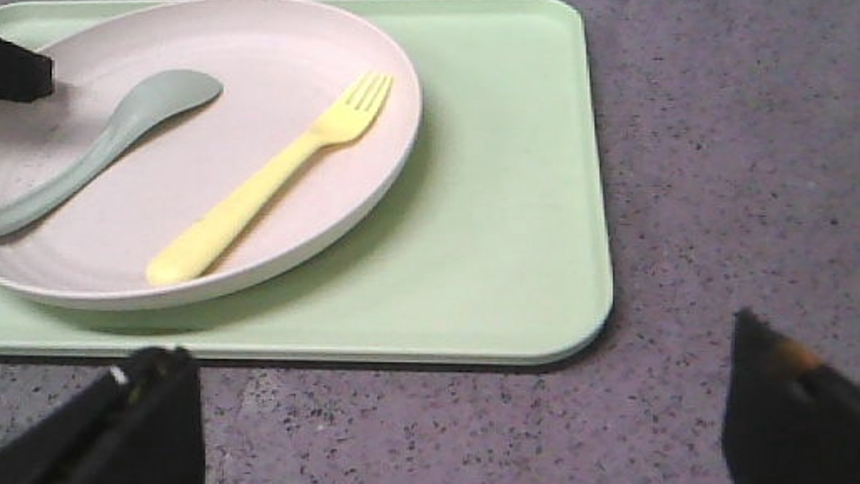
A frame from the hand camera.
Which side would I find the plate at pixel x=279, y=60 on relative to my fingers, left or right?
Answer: left
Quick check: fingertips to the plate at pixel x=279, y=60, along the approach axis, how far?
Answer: around 35.0cm
